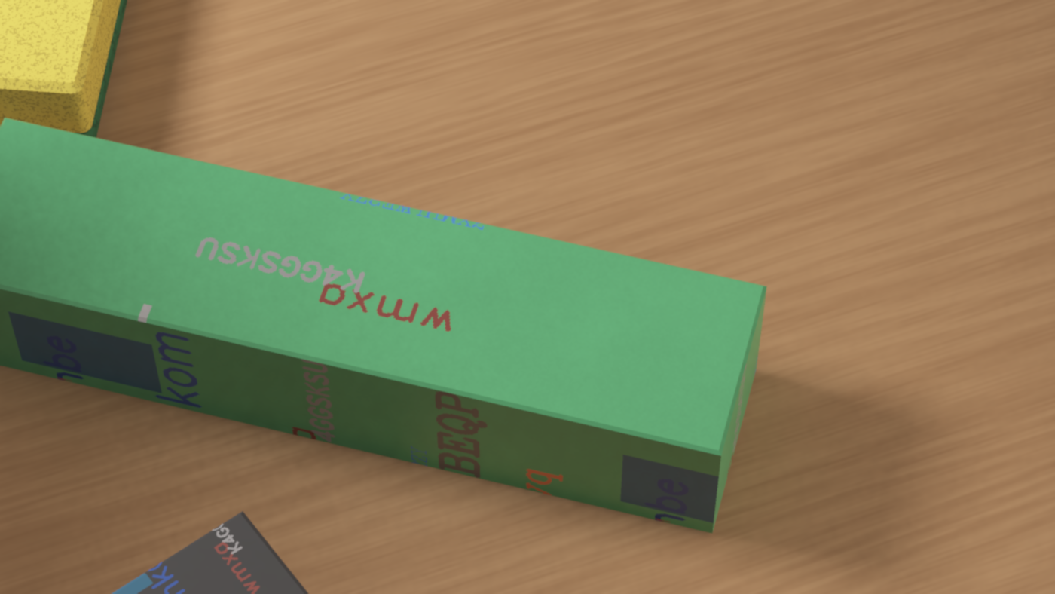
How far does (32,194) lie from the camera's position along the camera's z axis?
66.3 centimetres

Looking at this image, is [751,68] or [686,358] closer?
[686,358]

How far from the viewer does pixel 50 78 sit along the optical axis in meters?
0.698

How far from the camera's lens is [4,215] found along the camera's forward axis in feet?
2.164

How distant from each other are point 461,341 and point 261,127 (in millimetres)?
115

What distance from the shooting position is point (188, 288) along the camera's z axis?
2.124ft

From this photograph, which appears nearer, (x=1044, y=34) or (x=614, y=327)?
(x=614, y=327)

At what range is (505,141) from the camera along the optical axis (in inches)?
28.34

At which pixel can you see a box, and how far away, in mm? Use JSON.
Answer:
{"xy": [374, 325], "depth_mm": 641}

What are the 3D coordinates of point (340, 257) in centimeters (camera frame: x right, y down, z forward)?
(-4.5, -0.9, 65.2)

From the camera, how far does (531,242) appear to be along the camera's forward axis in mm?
655

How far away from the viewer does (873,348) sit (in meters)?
0.683

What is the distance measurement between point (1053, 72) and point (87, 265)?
0.266 metres

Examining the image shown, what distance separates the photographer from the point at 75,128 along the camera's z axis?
710 mm

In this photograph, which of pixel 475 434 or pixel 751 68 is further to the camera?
pixel 751 68

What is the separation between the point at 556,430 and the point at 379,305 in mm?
52

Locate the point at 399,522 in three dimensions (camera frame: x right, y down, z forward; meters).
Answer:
(-0.031, 0.054, 0.655)

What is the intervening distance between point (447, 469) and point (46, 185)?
120 millimetres
